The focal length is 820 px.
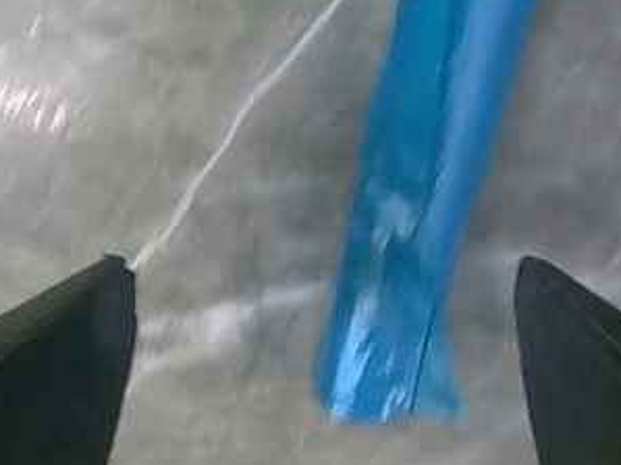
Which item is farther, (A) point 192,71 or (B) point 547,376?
(A) point 192,71

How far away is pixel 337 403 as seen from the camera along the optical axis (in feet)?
0.633

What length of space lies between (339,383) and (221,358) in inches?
1.72

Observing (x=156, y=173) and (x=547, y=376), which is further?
(x=156, y=173)

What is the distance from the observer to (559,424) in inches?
4.72

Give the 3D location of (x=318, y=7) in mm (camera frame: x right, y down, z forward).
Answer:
(2, -51, 182)

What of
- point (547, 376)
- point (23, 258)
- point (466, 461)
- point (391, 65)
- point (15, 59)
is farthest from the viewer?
point (466, 461)

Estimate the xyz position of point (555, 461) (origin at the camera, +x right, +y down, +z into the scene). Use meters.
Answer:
(0.037, 0.034, 0.122)

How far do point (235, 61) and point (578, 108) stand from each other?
0.081 metres

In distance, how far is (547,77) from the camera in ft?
0.611

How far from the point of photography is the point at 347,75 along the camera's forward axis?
0.617 ft

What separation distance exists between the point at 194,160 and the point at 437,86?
6.5cm

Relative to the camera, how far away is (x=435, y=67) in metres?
0.165

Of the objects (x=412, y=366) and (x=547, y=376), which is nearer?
(x=547, y=376)

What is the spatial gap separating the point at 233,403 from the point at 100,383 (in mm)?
99

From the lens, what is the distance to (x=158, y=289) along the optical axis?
21.5 centimetres

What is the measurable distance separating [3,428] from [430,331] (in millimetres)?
108

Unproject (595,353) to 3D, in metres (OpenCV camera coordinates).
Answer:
(0.035, 0.015, 0.100)

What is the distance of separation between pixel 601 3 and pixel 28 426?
0.478ft

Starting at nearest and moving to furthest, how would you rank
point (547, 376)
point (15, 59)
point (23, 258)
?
point (547, 376) < point (15, 59) < point (23, 258)

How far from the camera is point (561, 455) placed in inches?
4.69

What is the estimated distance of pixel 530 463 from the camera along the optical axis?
233 millimetres

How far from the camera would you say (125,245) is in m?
0.210
